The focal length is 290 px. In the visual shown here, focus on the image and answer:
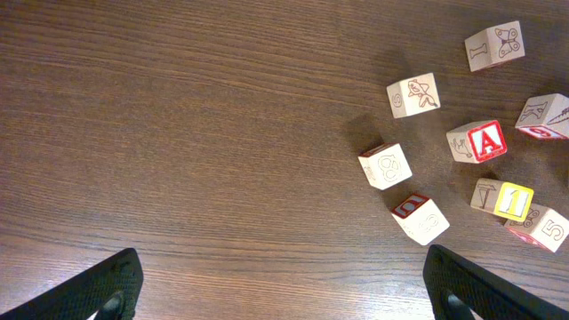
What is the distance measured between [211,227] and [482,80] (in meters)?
0.294

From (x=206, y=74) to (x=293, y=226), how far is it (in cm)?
16.2

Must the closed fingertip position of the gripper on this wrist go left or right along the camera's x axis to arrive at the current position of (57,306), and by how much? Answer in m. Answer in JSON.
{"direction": "left", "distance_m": 0.048}

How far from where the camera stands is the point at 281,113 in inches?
10.53

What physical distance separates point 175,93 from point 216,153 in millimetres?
65

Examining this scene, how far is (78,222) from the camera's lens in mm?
263

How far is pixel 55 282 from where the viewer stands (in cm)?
26.5

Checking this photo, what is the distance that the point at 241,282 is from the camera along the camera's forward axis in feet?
0.897

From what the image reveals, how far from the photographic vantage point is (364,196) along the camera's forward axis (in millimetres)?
275

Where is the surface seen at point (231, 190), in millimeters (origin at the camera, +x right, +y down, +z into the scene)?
(-50, 27, 269)

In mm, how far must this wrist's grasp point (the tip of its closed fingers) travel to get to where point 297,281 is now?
199

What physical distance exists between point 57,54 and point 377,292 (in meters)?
0.371

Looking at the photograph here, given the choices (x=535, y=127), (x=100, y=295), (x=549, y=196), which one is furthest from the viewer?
(x=549, y=196)

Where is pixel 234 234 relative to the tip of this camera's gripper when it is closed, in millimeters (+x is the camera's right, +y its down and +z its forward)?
(-47, 35, 176)

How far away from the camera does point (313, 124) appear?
10.61 inches

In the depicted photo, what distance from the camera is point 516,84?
0.909 feet

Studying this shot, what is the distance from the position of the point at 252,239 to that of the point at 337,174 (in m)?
0.100

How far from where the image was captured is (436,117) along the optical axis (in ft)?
0.902

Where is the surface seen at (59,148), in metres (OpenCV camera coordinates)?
(-0.205, -0.011, 0.259)

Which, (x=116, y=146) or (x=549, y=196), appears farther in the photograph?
(x=549, y=196)

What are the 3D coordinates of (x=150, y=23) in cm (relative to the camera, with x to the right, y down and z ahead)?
(-12.1, -12.4, 25.8)

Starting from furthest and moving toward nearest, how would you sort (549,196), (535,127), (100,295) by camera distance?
(549,196) → (535,127) → (100,295)

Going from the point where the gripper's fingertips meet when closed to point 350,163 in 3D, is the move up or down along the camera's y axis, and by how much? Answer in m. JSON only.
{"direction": "up", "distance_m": 0.032}

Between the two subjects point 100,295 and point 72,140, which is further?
point 72,140

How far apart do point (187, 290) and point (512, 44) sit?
0.363 m

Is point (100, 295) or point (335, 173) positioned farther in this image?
point (335, 173)

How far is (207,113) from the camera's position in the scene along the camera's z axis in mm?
264
